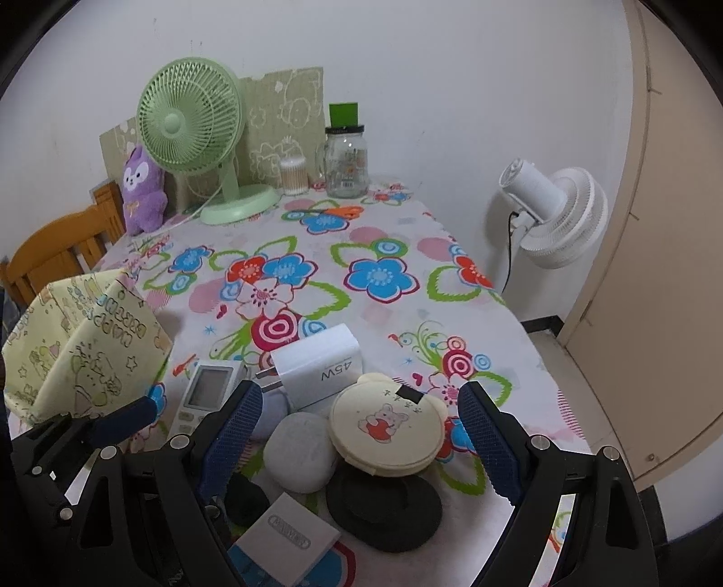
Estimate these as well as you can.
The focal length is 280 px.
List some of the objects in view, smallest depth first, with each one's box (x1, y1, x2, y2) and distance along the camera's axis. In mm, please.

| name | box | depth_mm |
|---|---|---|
| black round object | [326, 463, 442, 553] | 125 |
| black round object | [224, 473, 270, 528] | 133 |
| white round case | [329, 373, 446, 477] | 152 |
| white square adapter | [256, 324, 362, 411] | 169 |
| white remote control | [168, 359, 248, 439] | 184 |
| green desk fan | [136, 57, 280, 224] | 286 |
| purple plush toy | [122, 145, 168, 236] | 438 |
| glass jar | [316, 125, 369, 199] | 448 |
| white wall fan | [493, 158, 609, 293] | 493 |
| cotton swab container | [279, 155, 309, 196] | 503 |

